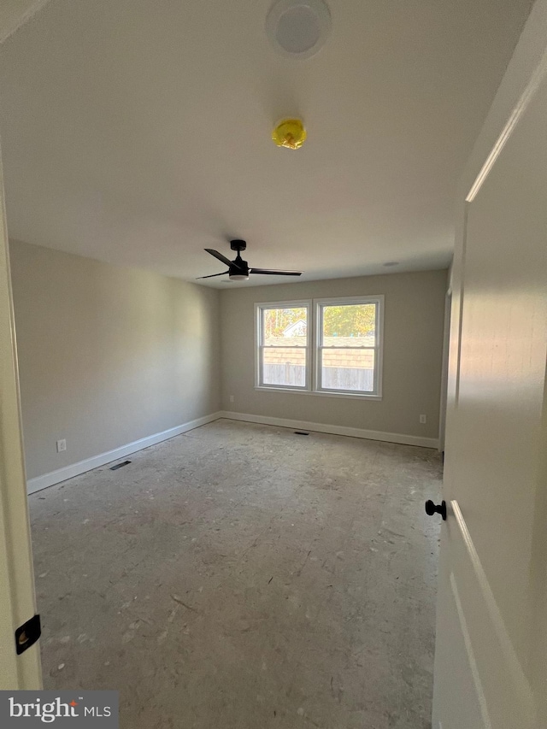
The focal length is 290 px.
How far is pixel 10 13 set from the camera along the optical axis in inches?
25.7

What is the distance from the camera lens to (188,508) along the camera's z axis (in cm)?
268

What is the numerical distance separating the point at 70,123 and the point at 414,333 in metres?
4.13

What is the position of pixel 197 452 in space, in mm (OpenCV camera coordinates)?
(-1050, 1209, 4016)

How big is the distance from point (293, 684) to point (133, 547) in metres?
1.42

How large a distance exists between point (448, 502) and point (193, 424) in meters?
4.63

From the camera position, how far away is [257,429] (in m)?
5.04

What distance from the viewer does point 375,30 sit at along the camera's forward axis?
2.99ft

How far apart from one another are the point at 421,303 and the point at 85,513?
4.58m

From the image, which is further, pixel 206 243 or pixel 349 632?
pixel 206 243

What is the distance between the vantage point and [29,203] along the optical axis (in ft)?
6.73

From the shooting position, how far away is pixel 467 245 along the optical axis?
837 mm

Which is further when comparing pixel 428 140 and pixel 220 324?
pixel 220 324

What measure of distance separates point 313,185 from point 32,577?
212 centimetres

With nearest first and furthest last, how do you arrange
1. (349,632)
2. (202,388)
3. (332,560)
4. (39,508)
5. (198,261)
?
(349,632)
(332,560)
(39,508)
(198,261)
(202,388)

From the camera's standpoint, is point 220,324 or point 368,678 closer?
point 368,678

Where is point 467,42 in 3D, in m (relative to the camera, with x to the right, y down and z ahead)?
(0.63, -1.04, 0.95)

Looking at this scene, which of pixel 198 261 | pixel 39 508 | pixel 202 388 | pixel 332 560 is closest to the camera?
pixel 332 560

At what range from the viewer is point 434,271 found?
3998 mm

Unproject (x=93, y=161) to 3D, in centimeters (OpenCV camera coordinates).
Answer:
(-96, -109, 156)

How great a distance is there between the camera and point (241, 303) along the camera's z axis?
17.9 feet

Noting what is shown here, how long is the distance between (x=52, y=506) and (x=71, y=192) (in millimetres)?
2675

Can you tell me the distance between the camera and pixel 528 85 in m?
0.48
